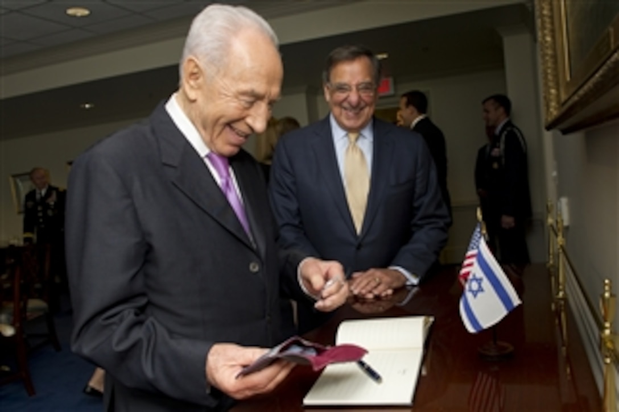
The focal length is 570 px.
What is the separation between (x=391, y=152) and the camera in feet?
7.28

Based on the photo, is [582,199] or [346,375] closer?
[346,375]

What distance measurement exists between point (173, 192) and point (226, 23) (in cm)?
37

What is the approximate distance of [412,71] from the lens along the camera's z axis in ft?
28.9

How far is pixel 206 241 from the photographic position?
1226 millimetres

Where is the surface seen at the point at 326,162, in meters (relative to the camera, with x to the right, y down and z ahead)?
(0.07, -0.17, 2.22)

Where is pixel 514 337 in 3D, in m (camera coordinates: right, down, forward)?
(0.44, 0.29, 1.24)

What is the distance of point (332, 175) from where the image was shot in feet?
7.18

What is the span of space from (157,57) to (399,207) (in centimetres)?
500

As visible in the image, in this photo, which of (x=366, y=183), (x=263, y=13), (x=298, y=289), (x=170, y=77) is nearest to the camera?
(x=298, y=289)

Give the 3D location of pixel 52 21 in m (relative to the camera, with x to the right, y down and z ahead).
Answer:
(-2.51, -1.81, 5.59)

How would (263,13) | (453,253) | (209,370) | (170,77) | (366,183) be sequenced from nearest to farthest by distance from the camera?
(209,370) < (366,183) < (263,13) < (170,77) < (453,253)

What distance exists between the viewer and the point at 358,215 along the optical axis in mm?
2193

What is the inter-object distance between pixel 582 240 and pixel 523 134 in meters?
4.66

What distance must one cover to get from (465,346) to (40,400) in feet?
12.2

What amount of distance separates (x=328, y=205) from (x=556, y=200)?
6.03 ft

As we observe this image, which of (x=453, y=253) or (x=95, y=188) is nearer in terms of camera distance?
(x=95, y=188)

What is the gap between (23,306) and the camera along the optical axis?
15.3 ft

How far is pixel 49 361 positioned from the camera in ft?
16.6

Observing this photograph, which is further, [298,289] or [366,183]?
[366,183]

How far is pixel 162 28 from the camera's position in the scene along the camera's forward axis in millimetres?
6121

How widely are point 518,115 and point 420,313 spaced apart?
5099 millimetres

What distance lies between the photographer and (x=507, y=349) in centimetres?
113
